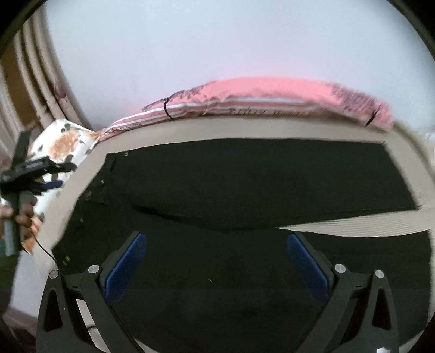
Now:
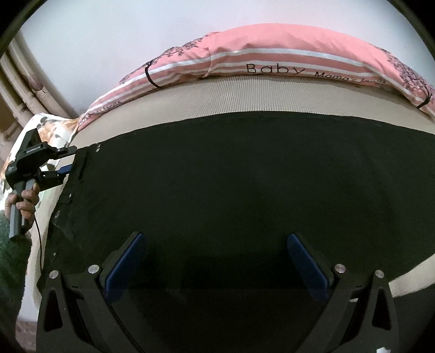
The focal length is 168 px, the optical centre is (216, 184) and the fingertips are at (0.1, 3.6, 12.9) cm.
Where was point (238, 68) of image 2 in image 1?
[224, 110]
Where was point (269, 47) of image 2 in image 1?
[243, 97]
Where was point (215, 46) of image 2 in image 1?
[210, 95]
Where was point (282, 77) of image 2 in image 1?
[253, 115]
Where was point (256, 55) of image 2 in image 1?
[235, 102]
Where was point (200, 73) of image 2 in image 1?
[200, 112]
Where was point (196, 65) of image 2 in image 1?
[198, 106]
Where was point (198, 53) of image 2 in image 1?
[199, 99]
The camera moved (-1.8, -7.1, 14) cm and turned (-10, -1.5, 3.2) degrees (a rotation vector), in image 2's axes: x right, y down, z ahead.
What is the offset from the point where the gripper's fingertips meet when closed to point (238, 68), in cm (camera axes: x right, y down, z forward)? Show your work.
Same point in image 1: (224, 110)
Lens distortion: too large to triangulate
Depth by eye ~ 22.5 cm
Right of the camera ~ 3.7 cm
Down from the camera ~ -19.0 cm
From the fingertips = (right, down, depth) - fingertips = (3.7, -19.0, 22.5) - (0.1, 3.6, 12.9) = (3.6, -22.6, 9.6) cm
Between the fingers? no
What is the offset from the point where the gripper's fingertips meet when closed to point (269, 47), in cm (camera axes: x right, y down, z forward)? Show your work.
Same point in image 1: (243, 97)
Lens distortion: too large to triangulate
Depth by eye ~ 17.4 cm
Right of the camera ~ 7.7 cm
Down from the camera ~ -19.8 cm
From the fingertips = (right, down, depth) - fingertips = (7.7, -19.8, 17.4) - (0.1, 3.6, 12.9) = (7.6, -23.4, 4.5) cm
Between the fingers? no
